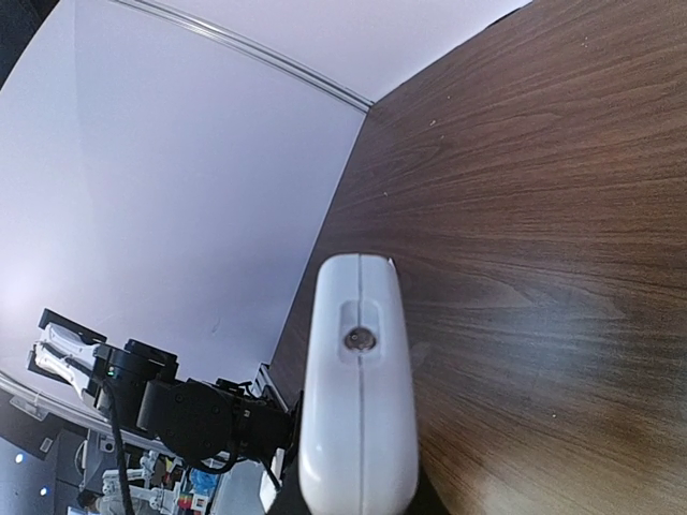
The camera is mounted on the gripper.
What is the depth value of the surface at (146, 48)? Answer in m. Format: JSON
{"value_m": 0.721}
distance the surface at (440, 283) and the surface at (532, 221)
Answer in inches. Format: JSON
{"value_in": 4.9}
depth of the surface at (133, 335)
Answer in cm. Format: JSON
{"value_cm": 73.7}
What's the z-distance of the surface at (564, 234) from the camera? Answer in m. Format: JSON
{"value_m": 0.257}
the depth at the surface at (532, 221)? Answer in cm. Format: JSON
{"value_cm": 29.2}
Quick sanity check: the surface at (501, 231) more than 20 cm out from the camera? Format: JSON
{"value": true}
